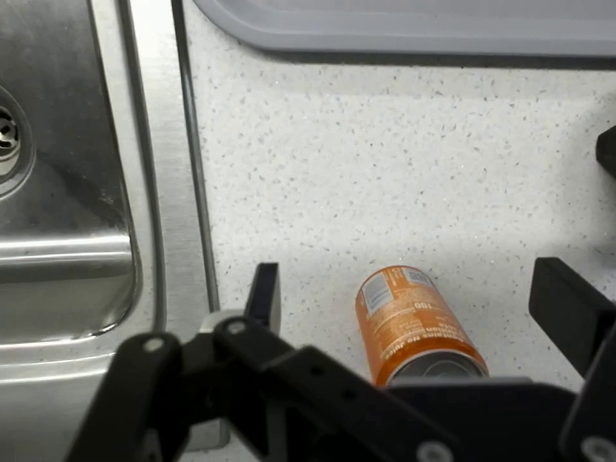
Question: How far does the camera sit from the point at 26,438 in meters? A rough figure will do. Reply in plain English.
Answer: It's 0.35 metres away.

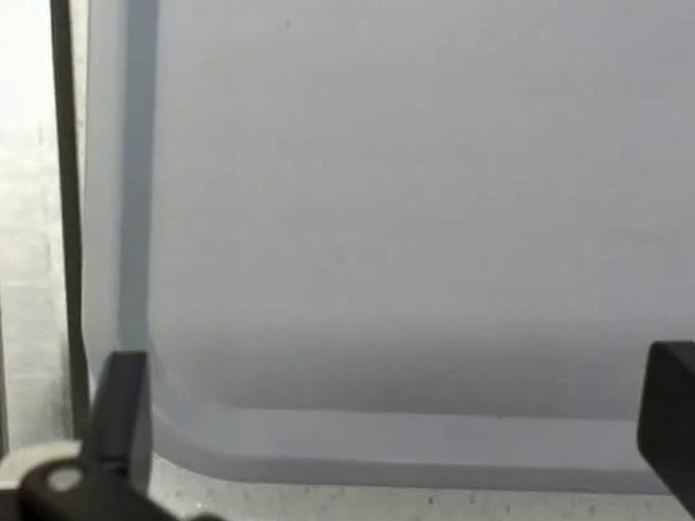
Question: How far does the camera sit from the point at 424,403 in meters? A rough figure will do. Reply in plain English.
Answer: It's 0.32 metres away.

